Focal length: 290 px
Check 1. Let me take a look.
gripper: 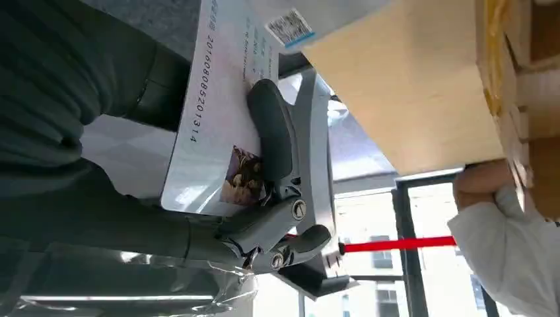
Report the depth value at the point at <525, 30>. 4.7 in.
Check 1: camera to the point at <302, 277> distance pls 39.7 in.
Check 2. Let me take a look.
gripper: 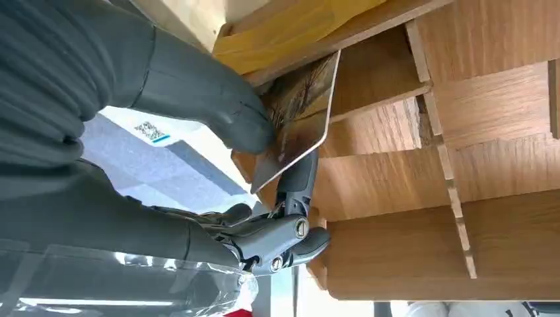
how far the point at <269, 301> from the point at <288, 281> 10.1 in.
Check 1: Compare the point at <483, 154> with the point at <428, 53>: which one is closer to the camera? The point at <428, 53>.
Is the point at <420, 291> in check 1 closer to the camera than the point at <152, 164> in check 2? No.
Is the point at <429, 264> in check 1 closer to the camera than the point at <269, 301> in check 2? No.
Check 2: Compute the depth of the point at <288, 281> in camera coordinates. 53.9 in.
